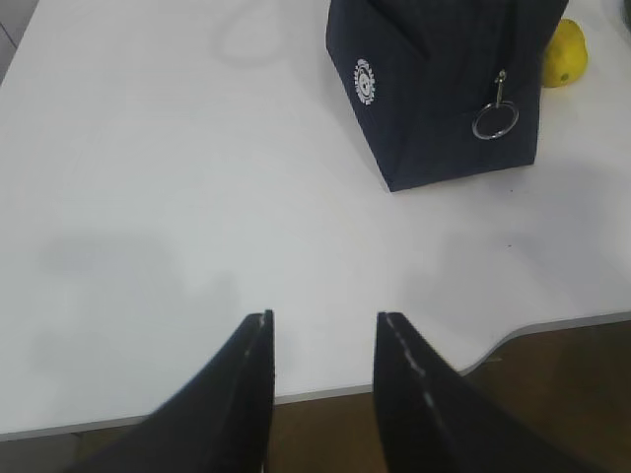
Cropping away the half of the image with the lemon near x=566, y=51, which half would be kept, right or left? left
A crop window starts centred on the image; to bring it closer to the lemon near x=566, y=51, should it slide left or right? right
